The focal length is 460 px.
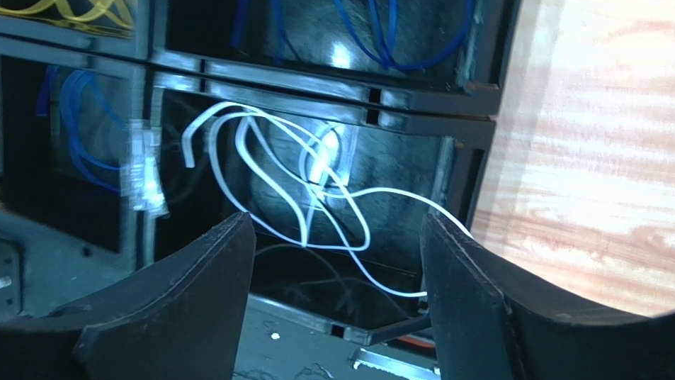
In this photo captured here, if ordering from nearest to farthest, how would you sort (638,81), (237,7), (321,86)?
(321,86) → (638,81) → (237,7)

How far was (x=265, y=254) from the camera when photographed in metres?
0.30

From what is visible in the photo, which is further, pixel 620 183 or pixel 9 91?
pixel 9 91

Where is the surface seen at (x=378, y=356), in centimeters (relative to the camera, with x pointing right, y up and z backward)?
(2.9, -11.7, -32.5)

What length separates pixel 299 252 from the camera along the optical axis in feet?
1.02

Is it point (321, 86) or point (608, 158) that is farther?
point (608, 158)

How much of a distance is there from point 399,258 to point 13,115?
297 millimetres

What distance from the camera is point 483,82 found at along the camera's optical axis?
0.23 metres

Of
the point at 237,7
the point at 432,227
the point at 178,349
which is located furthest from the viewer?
the point at 237,7

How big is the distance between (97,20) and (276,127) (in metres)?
0.12

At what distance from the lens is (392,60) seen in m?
0.27

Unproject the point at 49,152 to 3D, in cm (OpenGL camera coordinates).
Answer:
(-23.1, 3.0, -36.3)

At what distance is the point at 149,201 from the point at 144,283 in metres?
0.17

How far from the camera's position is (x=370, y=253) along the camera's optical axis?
1.005 ft

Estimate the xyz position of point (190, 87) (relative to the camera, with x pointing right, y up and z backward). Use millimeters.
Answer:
(-75, 53, -232)

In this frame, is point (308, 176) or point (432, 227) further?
point (308, 176)

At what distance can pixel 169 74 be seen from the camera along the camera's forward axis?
9.15 inches

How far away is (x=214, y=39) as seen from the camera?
271 millimetres

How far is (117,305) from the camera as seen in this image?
0.251 ft

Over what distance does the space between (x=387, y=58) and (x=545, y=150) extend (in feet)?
0.35

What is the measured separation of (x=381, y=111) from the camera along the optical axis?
20.5 centimetres

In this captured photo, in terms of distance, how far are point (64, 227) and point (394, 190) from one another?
208 mm

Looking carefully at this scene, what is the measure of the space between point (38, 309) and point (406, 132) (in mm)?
391
